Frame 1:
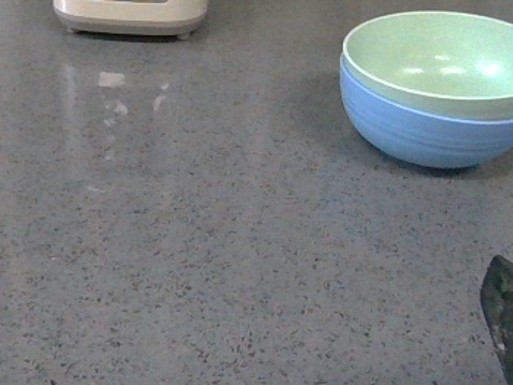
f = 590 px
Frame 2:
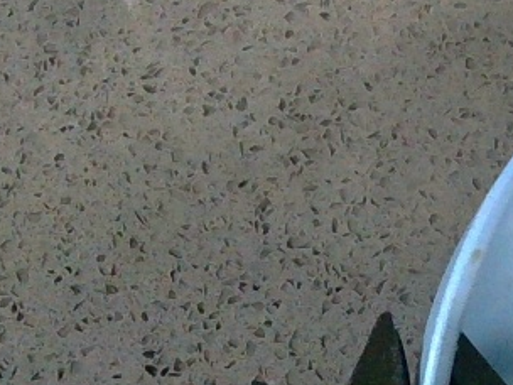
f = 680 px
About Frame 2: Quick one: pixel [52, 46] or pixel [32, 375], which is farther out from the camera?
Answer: pixel [52, 46]
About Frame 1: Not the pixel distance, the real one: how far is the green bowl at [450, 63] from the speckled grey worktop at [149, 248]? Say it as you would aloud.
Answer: twenty-eight centimetres
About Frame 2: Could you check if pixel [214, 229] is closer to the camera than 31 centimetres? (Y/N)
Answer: Y
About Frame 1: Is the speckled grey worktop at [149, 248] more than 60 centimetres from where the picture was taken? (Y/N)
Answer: N
